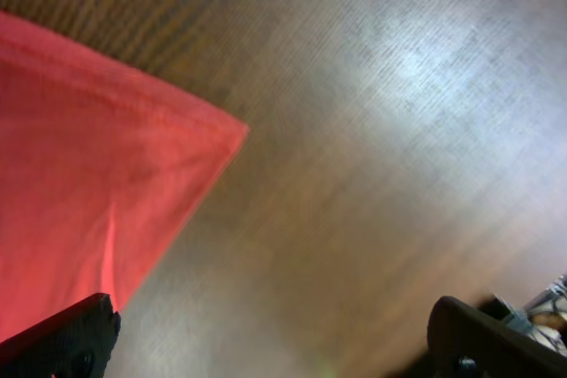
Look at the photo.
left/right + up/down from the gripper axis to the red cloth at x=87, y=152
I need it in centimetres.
Move 8.1 centimetres left and 2.4 centimetres up.
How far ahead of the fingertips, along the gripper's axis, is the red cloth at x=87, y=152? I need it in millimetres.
That'd be 69 millimetres.
